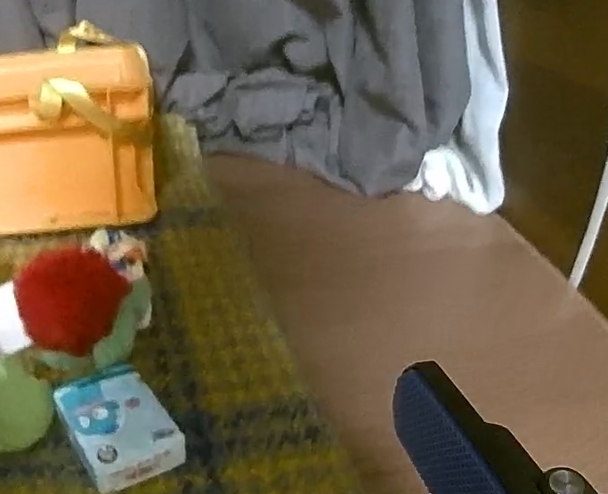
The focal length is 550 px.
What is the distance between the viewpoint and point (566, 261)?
510 mm

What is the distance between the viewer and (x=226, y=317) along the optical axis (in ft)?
1.340

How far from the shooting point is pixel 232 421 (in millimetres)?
322

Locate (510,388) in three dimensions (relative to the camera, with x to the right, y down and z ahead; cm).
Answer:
(15.6, 10.3, 37.8)

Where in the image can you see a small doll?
[123, 252]

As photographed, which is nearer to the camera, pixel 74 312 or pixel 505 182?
pixel 74 312

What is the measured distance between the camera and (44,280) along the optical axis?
310 millimetres

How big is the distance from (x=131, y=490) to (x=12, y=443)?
0.235 feet

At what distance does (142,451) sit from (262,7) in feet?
1.764

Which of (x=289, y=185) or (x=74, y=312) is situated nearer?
(x=74, y=312)

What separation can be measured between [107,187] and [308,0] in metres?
0.325

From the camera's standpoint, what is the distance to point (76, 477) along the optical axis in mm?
268

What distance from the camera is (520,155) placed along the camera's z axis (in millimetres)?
565

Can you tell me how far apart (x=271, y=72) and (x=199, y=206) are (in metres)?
0.237

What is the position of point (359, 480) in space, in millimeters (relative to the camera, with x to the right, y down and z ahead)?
(37, 132, 295)

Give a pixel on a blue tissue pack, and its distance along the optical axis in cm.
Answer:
[123,425], 27.3 cm

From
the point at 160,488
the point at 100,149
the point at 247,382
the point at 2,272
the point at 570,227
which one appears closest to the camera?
the point at 160,488

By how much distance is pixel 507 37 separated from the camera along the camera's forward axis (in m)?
0.549

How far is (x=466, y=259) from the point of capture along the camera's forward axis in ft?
1.722
